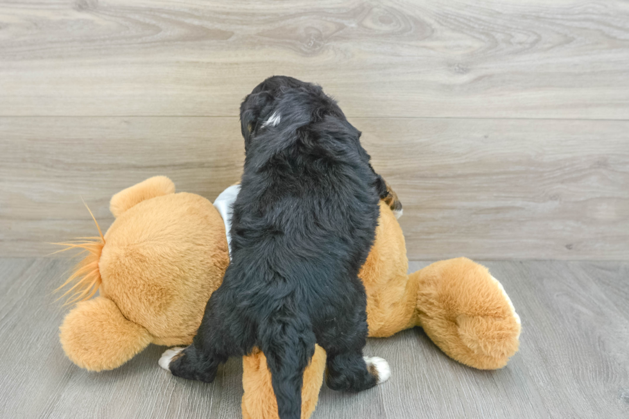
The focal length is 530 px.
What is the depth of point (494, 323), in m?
0.590
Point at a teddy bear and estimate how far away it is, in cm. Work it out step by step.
Location: (197, 260)
Endpoints: (72, 276), (518, 317)
Size in the image = √((518 - 72)² + (317 - 276)²) = 448 px
Real size ≈ 50.0 cm
Distance from the camera = focal length × real size / size in the image = 530 × 50.0 / 448 = 59.2 cm
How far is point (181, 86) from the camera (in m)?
0.713
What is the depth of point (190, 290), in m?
0.583
